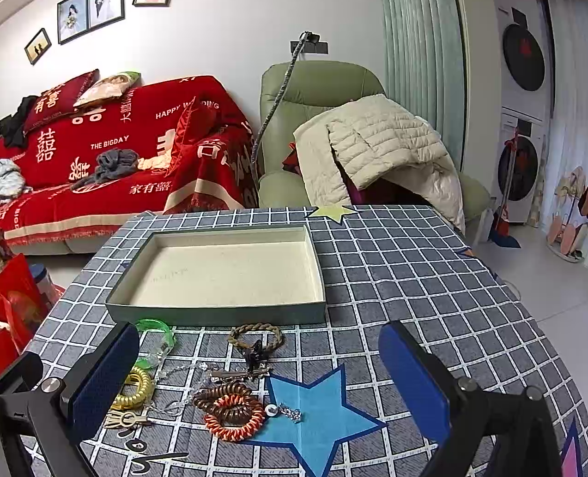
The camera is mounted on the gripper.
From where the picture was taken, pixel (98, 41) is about 139.3 centimetres away.
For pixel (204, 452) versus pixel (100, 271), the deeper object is pixel (100, 271).
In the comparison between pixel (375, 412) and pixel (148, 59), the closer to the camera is pixel (375, 412).
